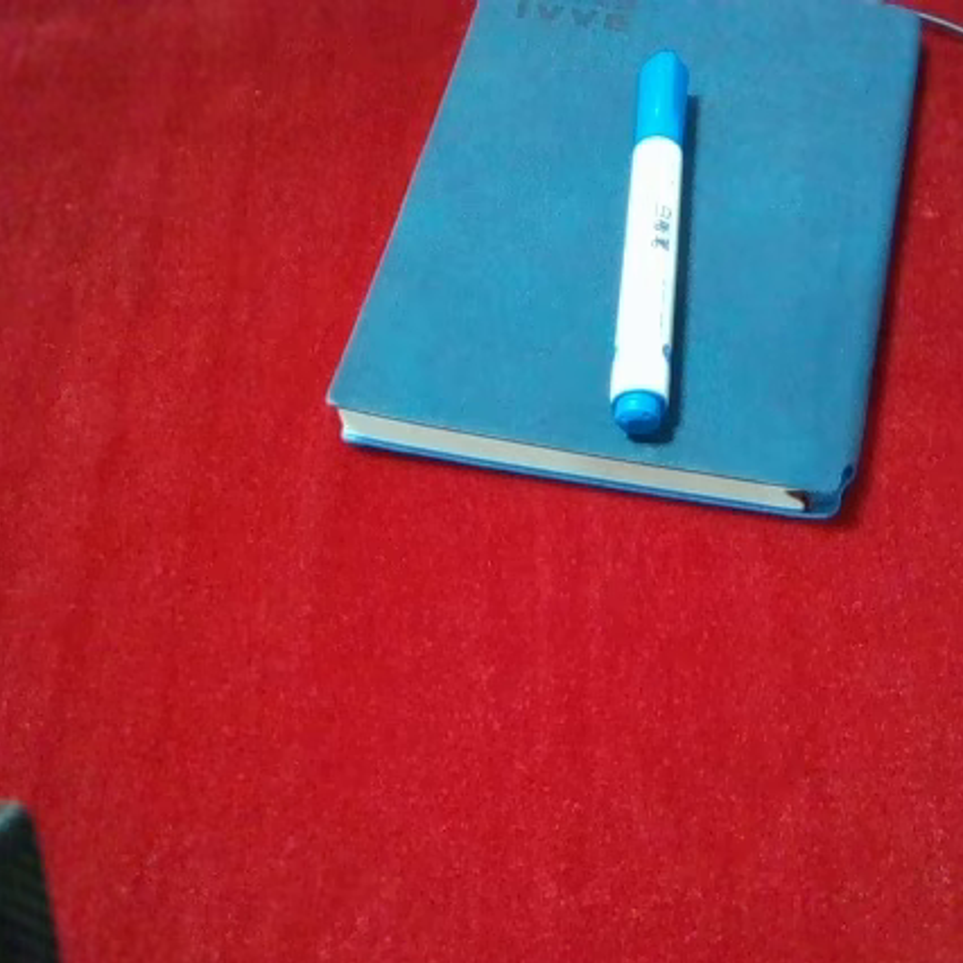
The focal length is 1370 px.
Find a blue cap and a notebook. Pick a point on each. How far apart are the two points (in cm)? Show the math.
Blue cap: at (665, 73), depth ≈ 44.8 cm
Notebook: at (478, 351), depth ≈ 41.5 cm
Difference across the image ≈ 11.1 cm
Depth difference = 44.8 - 41.5 = 3.3 cm
Total distance = √(difference across the image² + depth difference²) = √(11.1² + 3.3²) = 11.6 cm
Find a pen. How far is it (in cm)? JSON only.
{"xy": [654, 193], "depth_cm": 42.6}
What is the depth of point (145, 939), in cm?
34.6
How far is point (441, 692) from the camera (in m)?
0.38
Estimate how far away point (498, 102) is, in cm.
46.7
